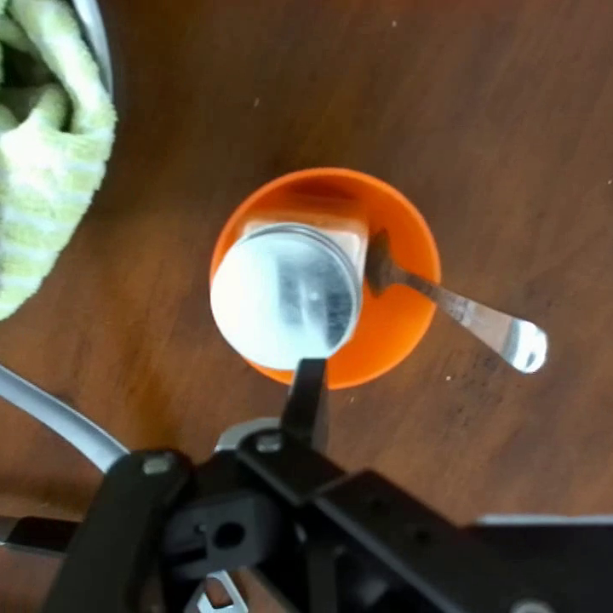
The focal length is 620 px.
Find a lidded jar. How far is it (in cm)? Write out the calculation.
Position in the image: (287, 295)
Endpoints: (214, 275), (362, 289)
Size in the image = sqrt((362 - 214)^2 + (289 - 275)^2) = 149 px
Actual size: about 4.6 cm
Distance from the camera = focal length * actual size / size in the image = 620 * 4.6 / 149 = 19.1 cm
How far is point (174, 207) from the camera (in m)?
0.278
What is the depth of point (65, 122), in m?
0.189
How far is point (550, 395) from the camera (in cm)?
33.6
